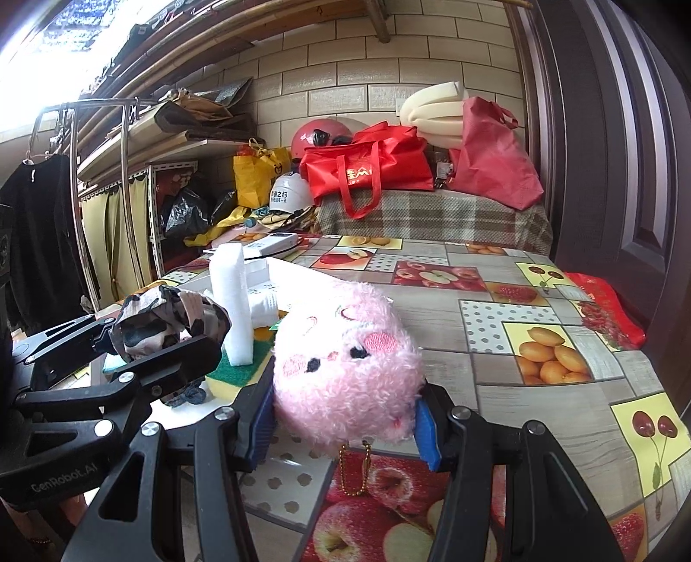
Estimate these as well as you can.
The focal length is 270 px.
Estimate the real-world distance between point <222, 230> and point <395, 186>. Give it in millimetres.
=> I get 727 millimetres.
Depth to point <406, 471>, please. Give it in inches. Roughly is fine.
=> Looks like 6 inches.
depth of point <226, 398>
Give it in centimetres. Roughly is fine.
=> About 20 centimetres.
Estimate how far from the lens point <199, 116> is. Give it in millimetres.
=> I'd say 751 millimetres.
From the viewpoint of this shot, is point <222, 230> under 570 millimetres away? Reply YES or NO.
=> NO.
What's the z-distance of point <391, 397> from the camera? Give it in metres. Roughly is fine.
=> Estimated at 0.08 metres.
